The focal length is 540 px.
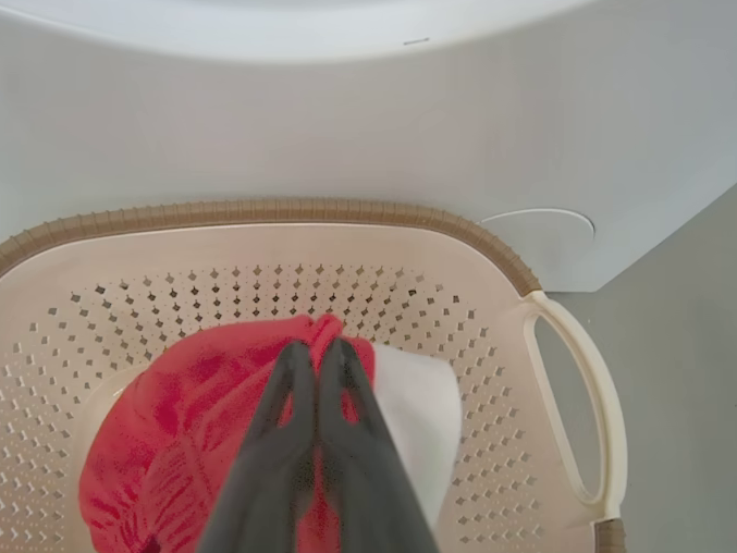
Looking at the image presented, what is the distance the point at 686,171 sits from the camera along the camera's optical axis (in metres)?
0.32

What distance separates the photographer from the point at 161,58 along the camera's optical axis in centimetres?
19.8

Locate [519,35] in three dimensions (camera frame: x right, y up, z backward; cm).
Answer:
(5.9, 9.5, -21.1)

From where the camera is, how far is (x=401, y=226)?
0.30 metres

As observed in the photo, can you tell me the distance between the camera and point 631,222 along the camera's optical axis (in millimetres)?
366

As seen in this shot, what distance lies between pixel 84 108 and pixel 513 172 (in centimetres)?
21.4

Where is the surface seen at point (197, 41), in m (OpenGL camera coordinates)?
(-0.066, 0.091, -0.199)

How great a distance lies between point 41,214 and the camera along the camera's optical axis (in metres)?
0.27

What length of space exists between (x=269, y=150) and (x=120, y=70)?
0.245 feet

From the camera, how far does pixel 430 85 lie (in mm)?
227

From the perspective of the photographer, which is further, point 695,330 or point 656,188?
point 695,330

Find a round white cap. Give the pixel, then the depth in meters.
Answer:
(542, 228), 0.355 meters

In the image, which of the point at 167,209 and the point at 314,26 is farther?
the point at 167,209

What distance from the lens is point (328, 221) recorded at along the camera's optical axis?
11.59 inches

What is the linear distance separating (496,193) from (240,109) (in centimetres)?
15.7

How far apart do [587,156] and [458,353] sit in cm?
13.5

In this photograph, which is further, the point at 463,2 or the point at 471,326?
the point at 471,326

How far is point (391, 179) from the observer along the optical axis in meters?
0.29
